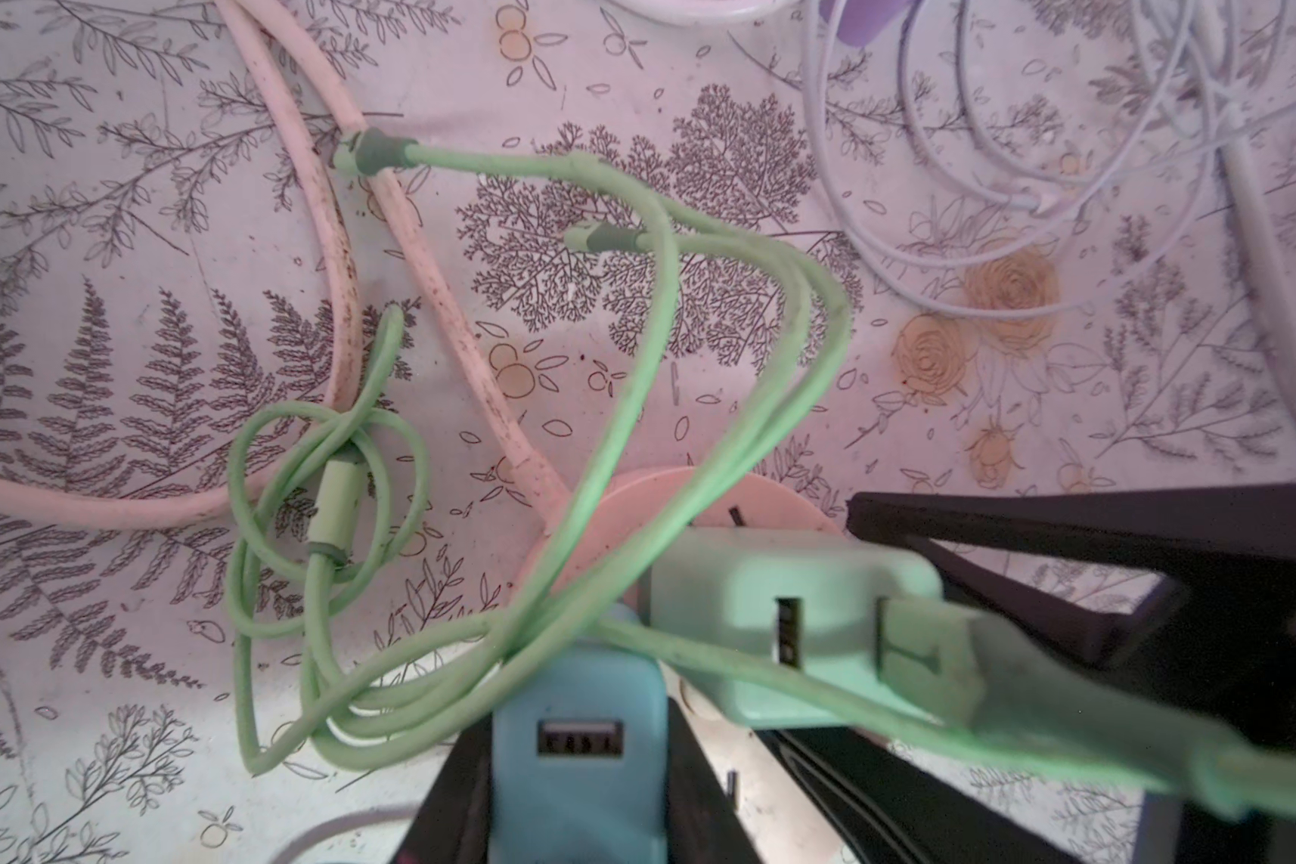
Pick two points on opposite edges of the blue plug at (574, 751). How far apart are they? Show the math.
Real size ≈ 2.6 cm
Edges: (492, 751), (666, 753)
Size in pixels = √((666 − 492)² + (753 − 751)²) = 174 px
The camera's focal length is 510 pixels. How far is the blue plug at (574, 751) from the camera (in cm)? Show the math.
Depth = focal length × real size ÷ size in pixels = 510 × 2.6 ÷ 174 = 7.6 cm
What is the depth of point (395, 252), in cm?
14.5
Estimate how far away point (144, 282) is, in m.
0.134
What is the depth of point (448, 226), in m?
0.148
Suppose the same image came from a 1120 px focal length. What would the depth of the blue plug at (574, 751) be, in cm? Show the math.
Depth = focal length × real size ÷ size in pixels = 1120 × 2.6 ÷ 174 = 16.7 cm
